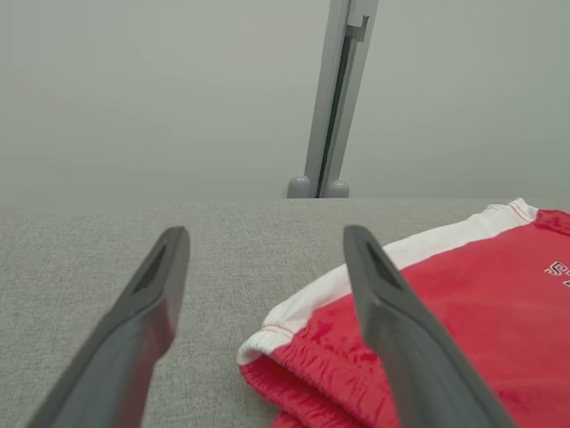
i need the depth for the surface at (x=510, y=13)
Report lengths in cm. 58.6 cm
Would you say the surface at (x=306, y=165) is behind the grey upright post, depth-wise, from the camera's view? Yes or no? yes
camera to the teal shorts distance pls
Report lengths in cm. I'd need a view that shows the teal shorts, and this one doesn't.
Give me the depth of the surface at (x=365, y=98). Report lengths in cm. 62.5 cm
